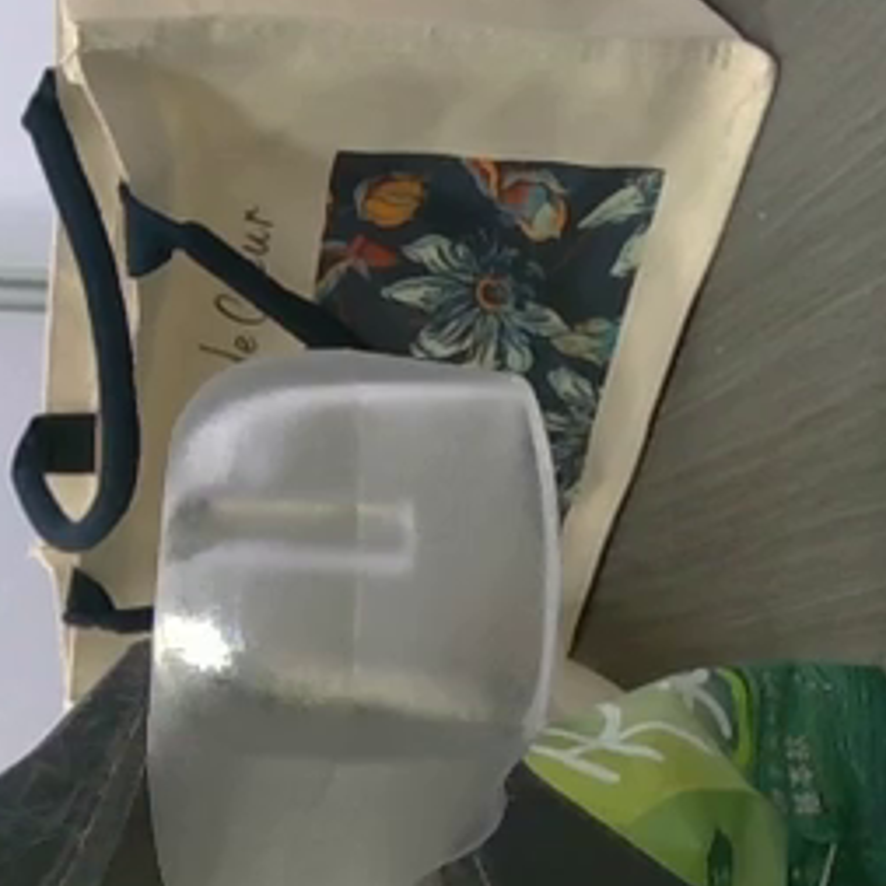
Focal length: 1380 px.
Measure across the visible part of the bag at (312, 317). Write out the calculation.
Physical size ≈ 27.9 cm
Edges: (51, 299), (673, 344)
Size in pixels = sqrt((673 - 51)^2 + (344 - 299)^2) = 624 px
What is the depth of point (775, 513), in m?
0.505
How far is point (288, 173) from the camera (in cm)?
53.0
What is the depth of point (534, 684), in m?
0.091
